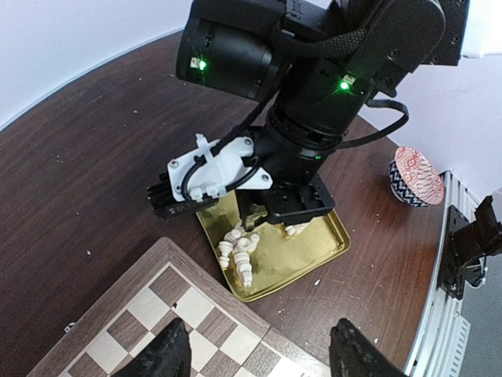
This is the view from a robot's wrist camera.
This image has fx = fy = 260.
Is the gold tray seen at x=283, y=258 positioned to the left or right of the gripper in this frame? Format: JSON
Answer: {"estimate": "right"}
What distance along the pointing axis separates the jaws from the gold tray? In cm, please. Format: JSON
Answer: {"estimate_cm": 19.1}
